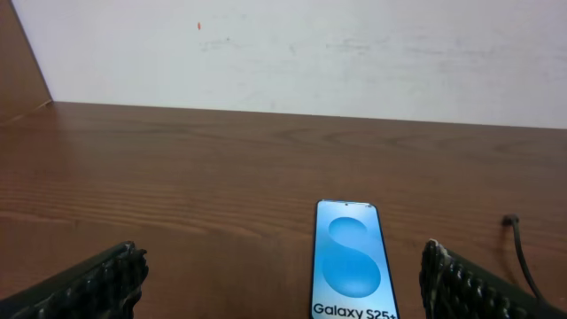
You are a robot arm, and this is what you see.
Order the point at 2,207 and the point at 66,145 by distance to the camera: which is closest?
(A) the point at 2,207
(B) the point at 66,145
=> (A)
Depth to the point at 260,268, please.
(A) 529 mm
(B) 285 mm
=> (B)
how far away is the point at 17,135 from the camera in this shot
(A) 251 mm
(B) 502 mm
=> (B)
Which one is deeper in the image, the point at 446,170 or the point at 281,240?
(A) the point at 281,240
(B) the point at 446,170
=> (B)
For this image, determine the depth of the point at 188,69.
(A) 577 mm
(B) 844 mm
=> (A)
